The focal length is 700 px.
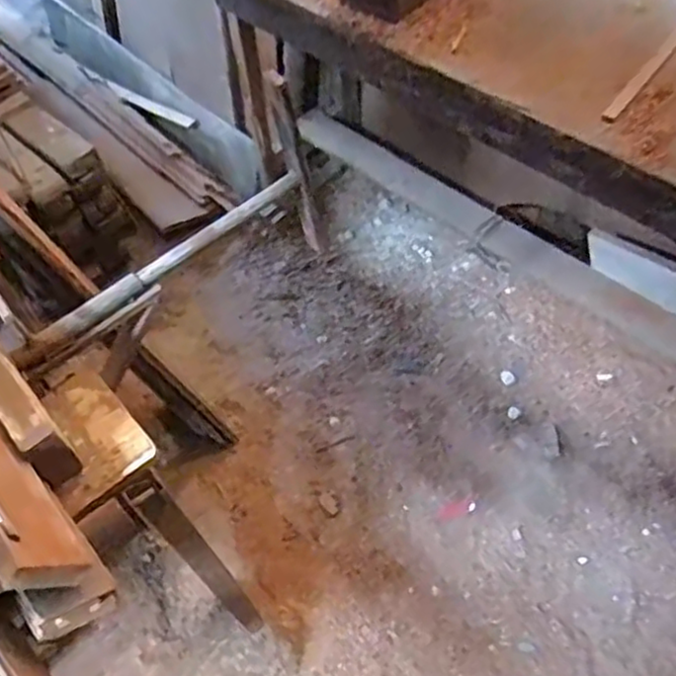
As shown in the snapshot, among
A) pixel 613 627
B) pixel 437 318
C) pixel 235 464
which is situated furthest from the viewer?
pixel 437 318

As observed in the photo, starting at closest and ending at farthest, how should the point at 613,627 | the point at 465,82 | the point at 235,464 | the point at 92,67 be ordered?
the point at 465,82, the point at 613,627, the point at 235,464, the point at 92,67

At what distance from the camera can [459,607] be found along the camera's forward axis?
1405 millimetres

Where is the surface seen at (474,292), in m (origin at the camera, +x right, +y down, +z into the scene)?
(0.358, -0.113, 1.862)

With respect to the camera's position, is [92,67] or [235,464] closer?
[235,464]

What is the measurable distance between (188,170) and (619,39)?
1.330 metres

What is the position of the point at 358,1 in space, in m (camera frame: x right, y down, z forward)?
(0.036, -0.623, 1.381)

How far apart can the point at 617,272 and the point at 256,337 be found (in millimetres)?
891

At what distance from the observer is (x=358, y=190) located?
2.048 meters

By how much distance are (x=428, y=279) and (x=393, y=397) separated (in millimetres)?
380

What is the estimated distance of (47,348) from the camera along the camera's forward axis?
83.9 cm

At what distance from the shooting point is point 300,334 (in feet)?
6.142

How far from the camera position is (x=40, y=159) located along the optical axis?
1.759 meters

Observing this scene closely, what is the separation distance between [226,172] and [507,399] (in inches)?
45.38

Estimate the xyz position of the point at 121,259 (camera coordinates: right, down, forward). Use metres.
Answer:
(-0.574, -0.200, 1.859)

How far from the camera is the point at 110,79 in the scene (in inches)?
100.42

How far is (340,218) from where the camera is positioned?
204.2 centimetres

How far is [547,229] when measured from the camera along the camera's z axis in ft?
6.185

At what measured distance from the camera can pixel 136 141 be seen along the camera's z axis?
2.228 meters

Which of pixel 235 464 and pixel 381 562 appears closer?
pixel 381 562

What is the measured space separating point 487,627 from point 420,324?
0.784 meters

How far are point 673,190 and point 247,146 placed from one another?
4.549 ft

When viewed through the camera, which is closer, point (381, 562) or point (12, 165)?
point (381, 562)
